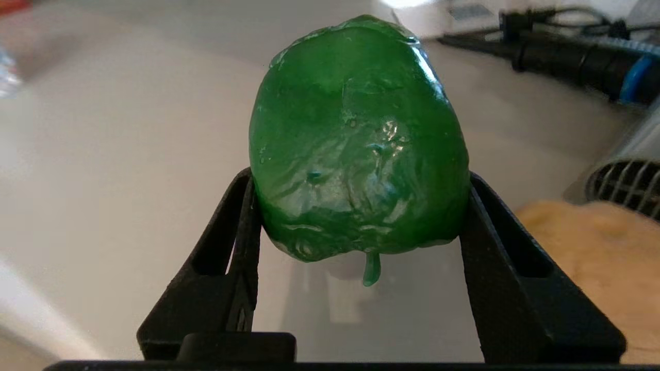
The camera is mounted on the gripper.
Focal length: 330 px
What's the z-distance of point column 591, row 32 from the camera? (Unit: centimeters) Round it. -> 27 centimeters
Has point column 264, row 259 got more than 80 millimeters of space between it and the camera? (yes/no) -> Yes
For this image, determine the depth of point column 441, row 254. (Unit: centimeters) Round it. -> 18 centimeters
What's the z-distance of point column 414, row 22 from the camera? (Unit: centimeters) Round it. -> 33 centimeters
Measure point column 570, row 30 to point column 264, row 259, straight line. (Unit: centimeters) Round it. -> 31 centimeters
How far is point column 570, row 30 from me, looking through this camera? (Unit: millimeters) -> 280 millimeters
